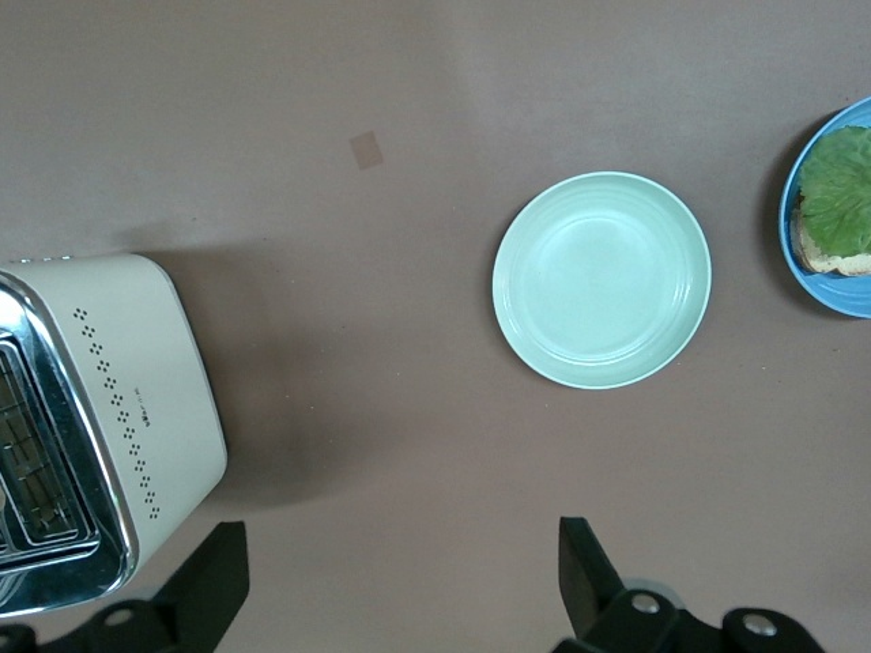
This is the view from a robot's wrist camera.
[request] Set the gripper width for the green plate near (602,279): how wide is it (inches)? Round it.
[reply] 8 in
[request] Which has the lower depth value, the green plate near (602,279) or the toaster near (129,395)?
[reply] the toaster
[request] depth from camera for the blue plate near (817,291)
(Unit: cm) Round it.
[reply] 48 cm
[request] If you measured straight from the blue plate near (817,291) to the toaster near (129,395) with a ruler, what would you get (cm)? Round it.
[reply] 60 cm
